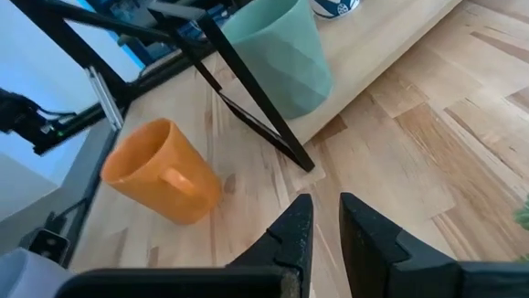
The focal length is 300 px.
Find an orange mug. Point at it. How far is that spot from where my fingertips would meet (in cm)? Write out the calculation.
Where the fingertips would meet: pixel (326, 205), depth ≈ 10.9 cm
Orange mug: pixel (155, 169), depth ≈ 27.3 cm
Ahead = object depth − fingertip depth = 27.3 − 10.9 = 16.4 cm
Right of the fingertips ≈ -14.2 cm
Down from the fingertips ≈ -0.5 cm
Distance = √(ahead² + right² + down²) = √(16.4² + (-14.2)² + (-0.5)²) = 21.7 cm
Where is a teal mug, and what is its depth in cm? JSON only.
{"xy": [270, 32], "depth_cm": 23.3}
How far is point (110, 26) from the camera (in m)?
0.622
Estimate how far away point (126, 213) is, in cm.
41.1
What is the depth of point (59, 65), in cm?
265.1
